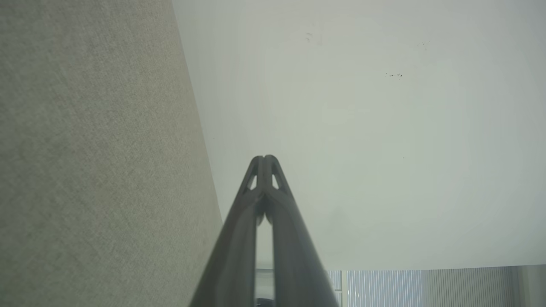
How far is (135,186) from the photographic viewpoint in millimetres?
197

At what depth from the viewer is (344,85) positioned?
59.0cm

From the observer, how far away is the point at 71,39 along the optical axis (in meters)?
0.132

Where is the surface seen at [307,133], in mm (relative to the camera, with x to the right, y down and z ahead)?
(115, -45, 681)

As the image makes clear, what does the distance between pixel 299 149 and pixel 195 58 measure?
0.420m

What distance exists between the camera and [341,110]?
2.083ft

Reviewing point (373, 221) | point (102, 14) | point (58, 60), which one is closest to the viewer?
point (58, 60)

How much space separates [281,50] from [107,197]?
501mm

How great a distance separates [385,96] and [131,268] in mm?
681

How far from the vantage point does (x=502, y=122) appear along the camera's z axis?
23.99 inches

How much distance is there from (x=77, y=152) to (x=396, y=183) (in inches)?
36.29

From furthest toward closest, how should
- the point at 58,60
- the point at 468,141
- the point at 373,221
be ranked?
the point at 373,221 → the point at 468,141 → the point at 58,60

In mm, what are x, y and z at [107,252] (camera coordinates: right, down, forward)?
(-132, 85, 162)

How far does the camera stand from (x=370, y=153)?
2.383 feet

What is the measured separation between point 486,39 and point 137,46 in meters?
0.790

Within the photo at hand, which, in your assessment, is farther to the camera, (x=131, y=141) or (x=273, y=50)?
(x=273, y=50)

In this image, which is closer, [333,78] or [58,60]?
[58,60]

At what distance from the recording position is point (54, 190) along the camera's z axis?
125 mm

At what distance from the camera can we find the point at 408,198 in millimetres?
857

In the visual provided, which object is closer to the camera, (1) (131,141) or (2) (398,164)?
(1) (131,141)

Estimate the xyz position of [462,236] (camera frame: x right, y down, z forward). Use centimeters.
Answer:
(92.2, 43.4, 96.2)

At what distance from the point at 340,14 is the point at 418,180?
682mm

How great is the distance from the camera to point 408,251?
1039mm
